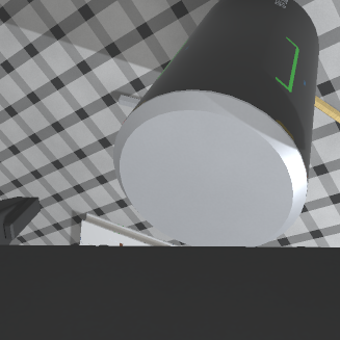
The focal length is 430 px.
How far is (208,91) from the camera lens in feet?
0.401

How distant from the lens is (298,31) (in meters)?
0.180

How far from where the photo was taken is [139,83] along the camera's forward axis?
26.8 cm

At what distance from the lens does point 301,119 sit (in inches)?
5.38

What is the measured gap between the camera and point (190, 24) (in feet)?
0.767

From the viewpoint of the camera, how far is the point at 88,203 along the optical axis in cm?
35.2

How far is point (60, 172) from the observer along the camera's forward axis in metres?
0.339

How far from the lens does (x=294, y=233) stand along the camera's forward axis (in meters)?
0.303
